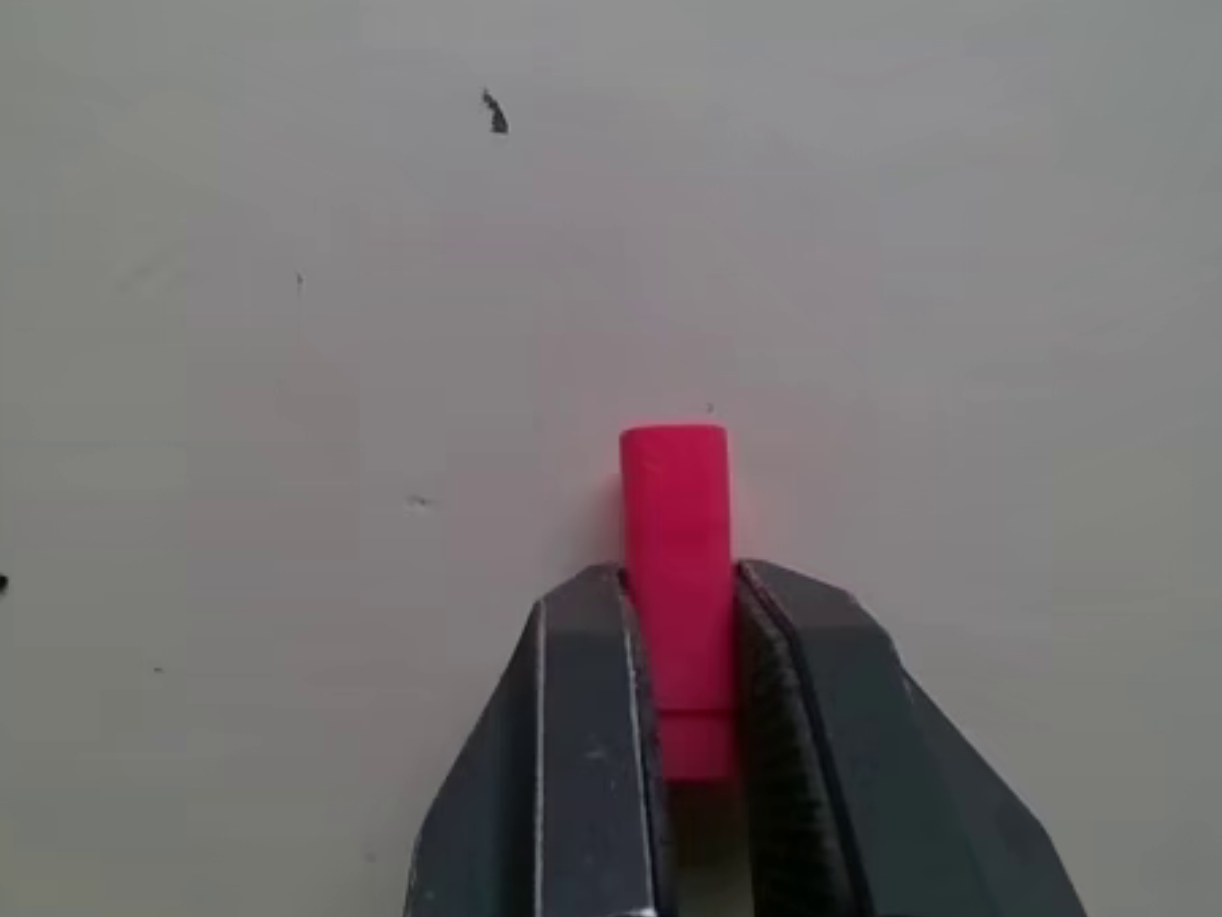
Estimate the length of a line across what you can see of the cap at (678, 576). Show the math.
Real size ≈ 3.2 cm
Endpoints: (673, 424), (687, 781)
Size in the image = √((687 - 673)² + (781 - 424)²) = 357 px
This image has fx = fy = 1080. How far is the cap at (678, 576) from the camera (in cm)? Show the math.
Distance = focal length × real size / size in the image = 1080 × 3.2 / 357 = 9.7 cm
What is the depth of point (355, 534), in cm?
11.8
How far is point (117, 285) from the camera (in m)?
0.125
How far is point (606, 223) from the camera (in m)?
0.125
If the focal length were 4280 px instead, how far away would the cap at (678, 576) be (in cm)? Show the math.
Distance = focal length × real size / size in the image = 4280 × 3.2 / 357 = 38.4 cm
